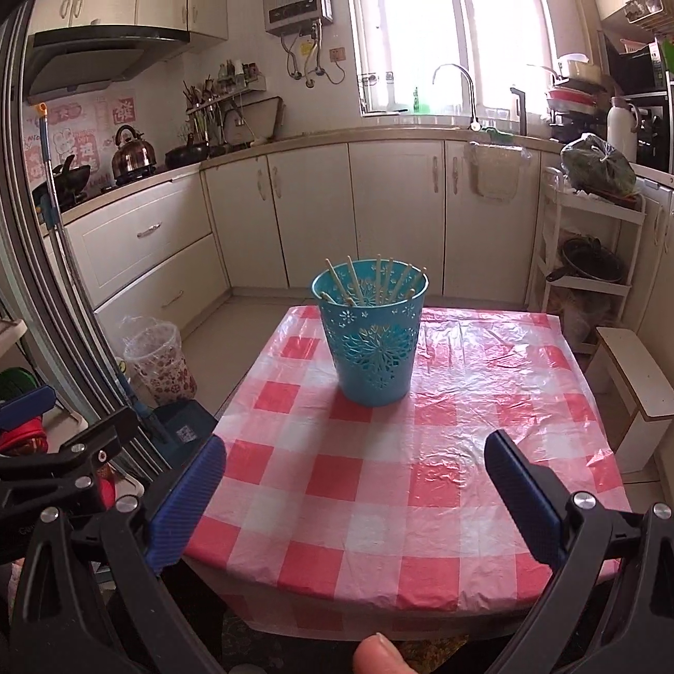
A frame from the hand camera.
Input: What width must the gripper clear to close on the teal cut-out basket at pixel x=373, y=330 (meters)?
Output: approx. 0.115 meters
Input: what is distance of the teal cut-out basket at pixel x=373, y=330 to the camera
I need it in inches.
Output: approx. 13.3 inches
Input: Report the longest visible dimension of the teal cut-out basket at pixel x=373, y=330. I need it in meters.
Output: approx. 0.192 meters
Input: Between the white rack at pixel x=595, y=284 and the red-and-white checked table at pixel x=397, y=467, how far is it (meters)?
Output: approx. 1.024 meters
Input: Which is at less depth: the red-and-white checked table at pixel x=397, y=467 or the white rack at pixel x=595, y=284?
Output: the red-and-white checked table
